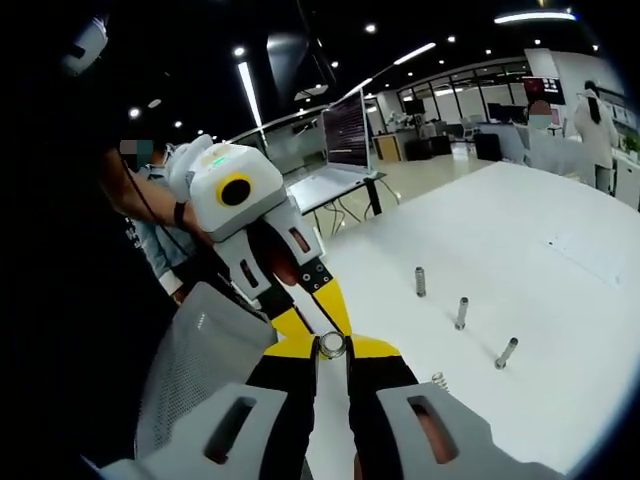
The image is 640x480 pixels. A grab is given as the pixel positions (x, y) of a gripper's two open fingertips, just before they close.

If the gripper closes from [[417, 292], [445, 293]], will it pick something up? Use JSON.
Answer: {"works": false, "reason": "slips"}

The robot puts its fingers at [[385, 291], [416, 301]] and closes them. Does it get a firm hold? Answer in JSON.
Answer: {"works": false, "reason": "misses"}

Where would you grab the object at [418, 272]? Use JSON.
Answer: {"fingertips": [[410, 287], [430, 280]]}

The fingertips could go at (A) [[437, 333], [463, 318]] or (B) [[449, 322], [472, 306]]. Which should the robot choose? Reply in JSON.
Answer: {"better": "B", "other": "finger_hits_object"}

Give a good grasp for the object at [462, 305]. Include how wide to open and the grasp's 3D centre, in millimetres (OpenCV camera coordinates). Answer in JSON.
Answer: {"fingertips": [[457, 300], [467, 331]], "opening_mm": 57, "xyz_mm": [181, 96, 233]}

